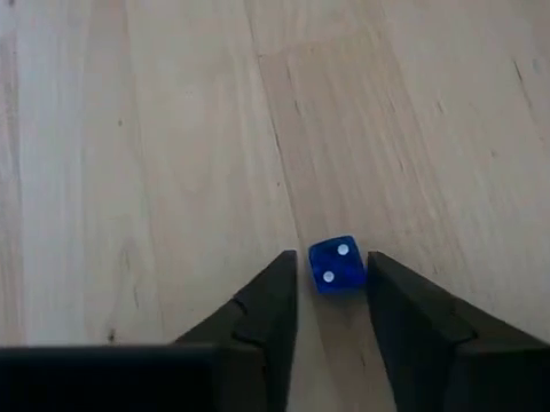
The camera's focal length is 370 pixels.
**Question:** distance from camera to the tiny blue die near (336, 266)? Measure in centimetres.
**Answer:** It's roughly 10.2 centimetres from the lens.

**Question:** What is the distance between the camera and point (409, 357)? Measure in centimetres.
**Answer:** I'd estimate 7.4 centimetres.

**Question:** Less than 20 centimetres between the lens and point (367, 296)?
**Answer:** yep

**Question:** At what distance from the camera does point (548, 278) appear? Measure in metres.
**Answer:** It's 0.097 metres away.

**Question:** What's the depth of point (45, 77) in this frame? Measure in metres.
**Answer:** Close to 0.147 metres.

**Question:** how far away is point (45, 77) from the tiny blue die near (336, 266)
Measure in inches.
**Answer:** Looks like 5.2 inches.

